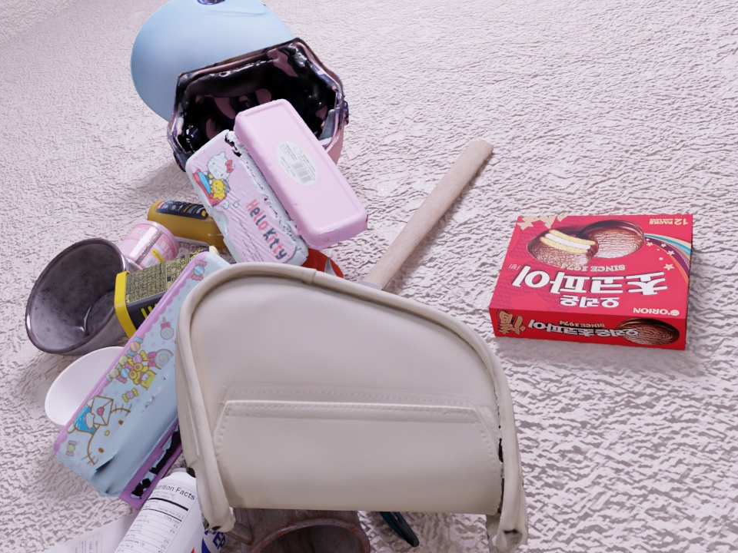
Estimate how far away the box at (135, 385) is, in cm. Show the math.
Endpoints: (228, 262), (72, 471)
Physical span ≈ 22.7 cm
Apparent span = √((228 − 72)² + (471 − 262)²) = 261 px
Focal length ≈ 710 px
Depth = focal length × physical span ÷ apparent span = 710 × 22.7 ÷ 261 = 61.8 cm
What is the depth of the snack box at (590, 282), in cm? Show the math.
Endpoints: (495, 285), (689, 284)
Physical span ≈ 17.5 cm
Apparent span = √((689 − 495)² + (285 − 284)²) = 194 px
Depth = focal length × physical span ÷ apparent span = 710 × 17.5 ÷ 194 = 64.0 cm
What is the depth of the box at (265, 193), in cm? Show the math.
Endpoints: (239, 112), (319, 251)
Physical span ≈ 17.8 cm
Apparent span = √((319 − 239)² + (251 − 112)²) = 160 px
Depth = focal length × physical span ÷ apparent span = 710 × 17.8 ÷ 160 = 79.0 cm
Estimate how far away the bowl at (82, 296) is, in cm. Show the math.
Endpoints: (81, 240), (81, 356)
Physical span ≈ 13.5 cm
Apparent span = 356 − 240 = 116 px
Depth = focal length × physical span ÷ apparent span = 710 × 13.5 ÷ 116 = 82.6 cm
